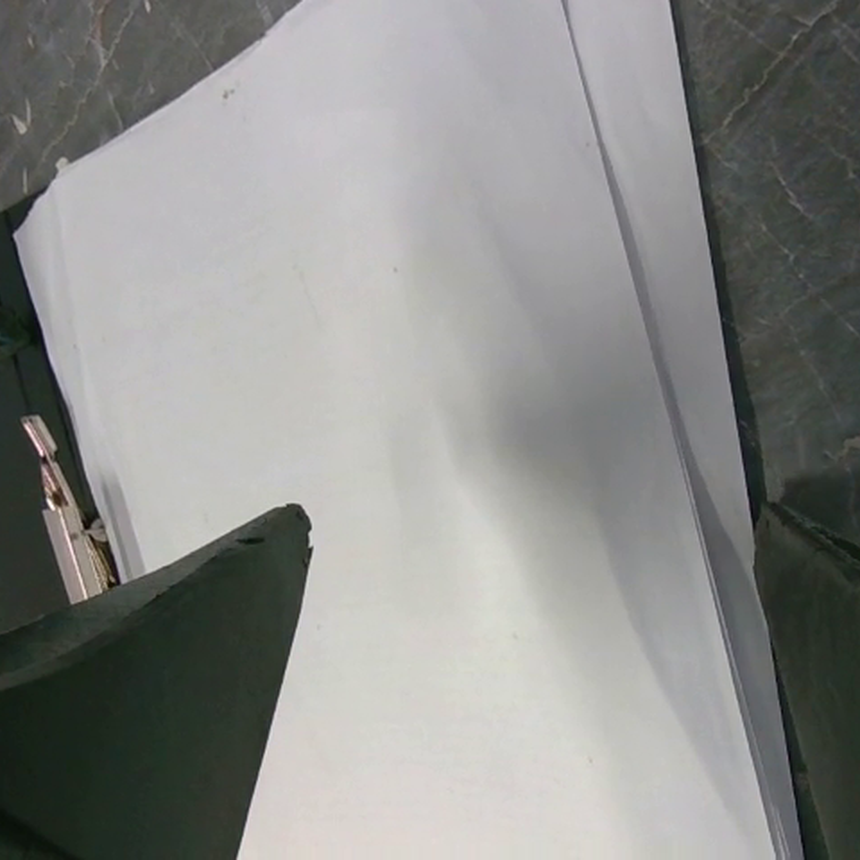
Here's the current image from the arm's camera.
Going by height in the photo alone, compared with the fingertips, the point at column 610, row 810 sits lower.
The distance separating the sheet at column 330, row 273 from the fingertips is 8.9 centimeters.
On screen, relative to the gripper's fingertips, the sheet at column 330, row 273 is higher.
